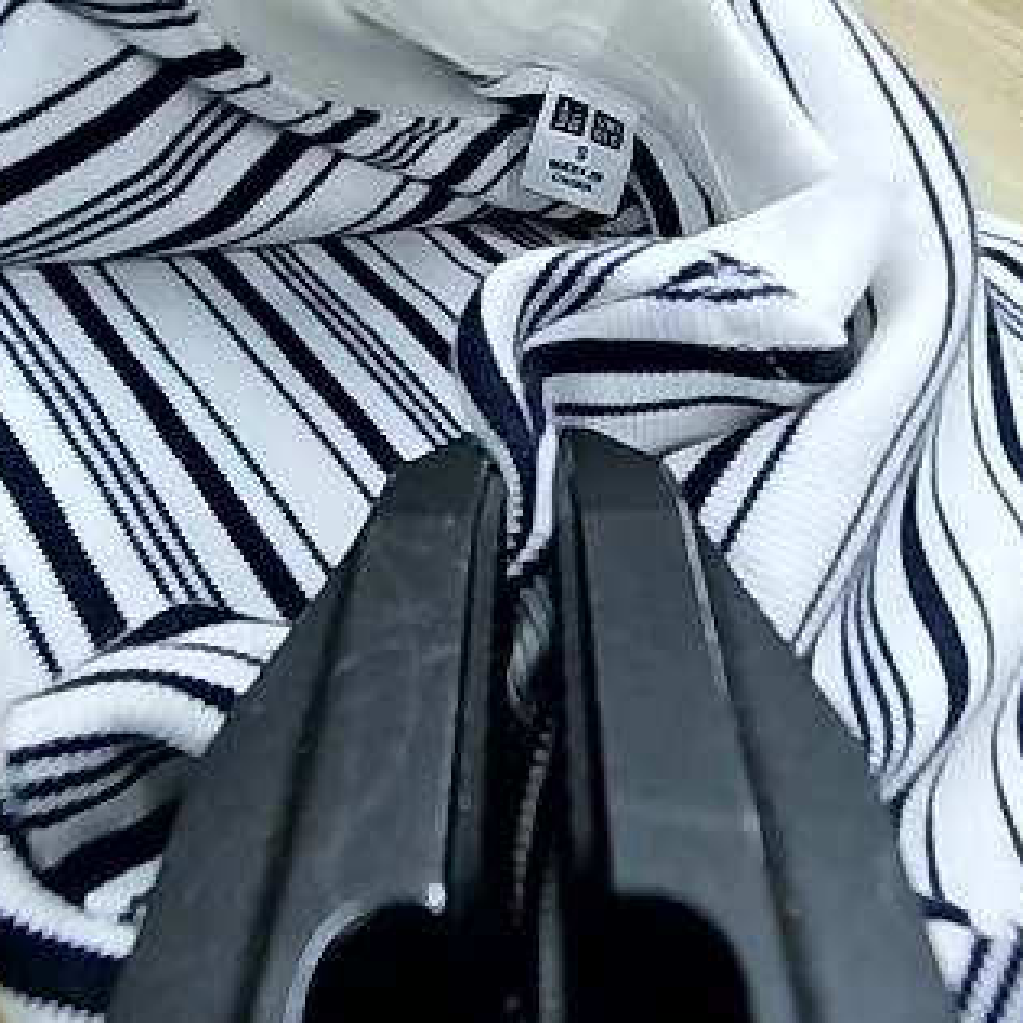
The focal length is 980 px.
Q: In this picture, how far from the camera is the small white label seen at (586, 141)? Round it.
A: approx. 5 in
